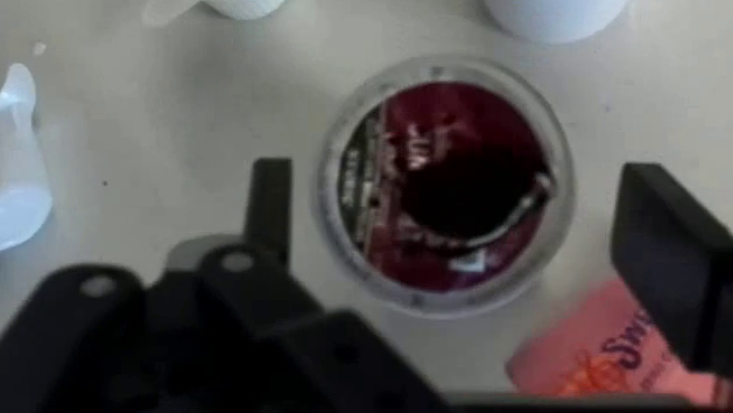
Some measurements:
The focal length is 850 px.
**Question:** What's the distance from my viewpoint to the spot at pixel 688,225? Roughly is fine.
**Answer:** 14 centimeters

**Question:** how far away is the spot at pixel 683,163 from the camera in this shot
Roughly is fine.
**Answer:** 20 centimeters

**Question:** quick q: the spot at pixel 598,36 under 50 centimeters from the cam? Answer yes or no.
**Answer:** yes

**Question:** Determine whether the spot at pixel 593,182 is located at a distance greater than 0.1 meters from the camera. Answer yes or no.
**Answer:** yes

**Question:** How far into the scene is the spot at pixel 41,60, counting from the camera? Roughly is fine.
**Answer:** 24 centimeters

